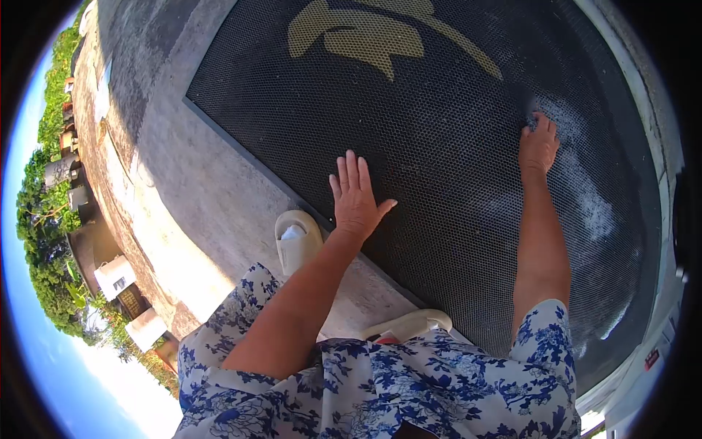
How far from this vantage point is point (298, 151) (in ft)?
1.613

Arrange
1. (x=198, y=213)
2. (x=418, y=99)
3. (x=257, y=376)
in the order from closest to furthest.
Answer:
1. (x=257, y=376)
2. (x=418, y=99)
3. (x=198, y=213)

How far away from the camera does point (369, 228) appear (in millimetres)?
414

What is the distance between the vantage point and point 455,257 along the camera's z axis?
0.484 meters

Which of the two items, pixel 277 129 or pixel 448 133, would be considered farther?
pixel 277 129

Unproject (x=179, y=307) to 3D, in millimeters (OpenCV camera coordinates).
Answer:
(-1143, 567, 1159)

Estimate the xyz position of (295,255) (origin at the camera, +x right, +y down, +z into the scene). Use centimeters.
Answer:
(-12.3, 7.5, 53.9)

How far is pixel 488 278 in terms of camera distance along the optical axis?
0.477 m

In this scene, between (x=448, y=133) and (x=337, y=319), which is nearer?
(x=448, y=133)

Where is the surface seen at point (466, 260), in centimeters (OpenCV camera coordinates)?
(28.7, 8.6, 47.9)

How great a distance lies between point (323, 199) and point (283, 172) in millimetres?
120

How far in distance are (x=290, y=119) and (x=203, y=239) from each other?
1.819ft

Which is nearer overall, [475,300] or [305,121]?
[305,121]

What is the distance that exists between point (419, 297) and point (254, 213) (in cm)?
51.1

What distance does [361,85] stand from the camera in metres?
0.391

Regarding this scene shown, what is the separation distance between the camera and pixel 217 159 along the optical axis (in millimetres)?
569

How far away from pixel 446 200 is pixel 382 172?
0.491 ft

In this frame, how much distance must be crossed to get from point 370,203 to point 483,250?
0.984ft

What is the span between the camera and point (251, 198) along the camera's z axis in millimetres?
588

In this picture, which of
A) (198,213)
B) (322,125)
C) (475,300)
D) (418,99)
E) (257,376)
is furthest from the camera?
(198,213)

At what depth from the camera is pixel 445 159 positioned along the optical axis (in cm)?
41.6

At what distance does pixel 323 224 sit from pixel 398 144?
26.0 centimetres

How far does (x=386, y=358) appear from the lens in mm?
238
